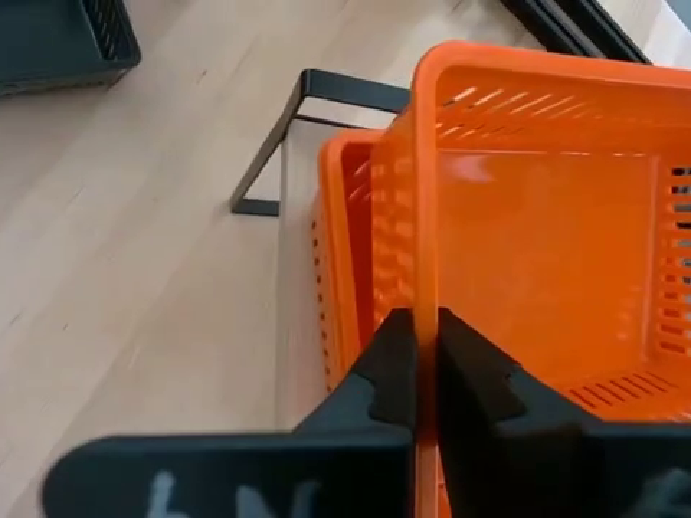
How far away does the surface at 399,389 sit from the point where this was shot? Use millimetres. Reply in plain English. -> The distance between the lens and the surface at 399,389 is 69 mm.
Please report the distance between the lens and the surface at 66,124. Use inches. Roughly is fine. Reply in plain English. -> The camera sees the surface at 66,124 at a depth of 12 in.
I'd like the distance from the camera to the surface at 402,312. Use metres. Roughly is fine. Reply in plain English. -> The camera is separated from the surface at 402,312 by 0.11 m.
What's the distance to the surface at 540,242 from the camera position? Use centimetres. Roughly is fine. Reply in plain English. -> The surface at 540,242 appears at a camera distance of 19 cm.
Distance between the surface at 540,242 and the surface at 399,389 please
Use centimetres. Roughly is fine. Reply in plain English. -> A straight line from the surface at 540,242 to the surface at 399,389 would be 14 cm long.
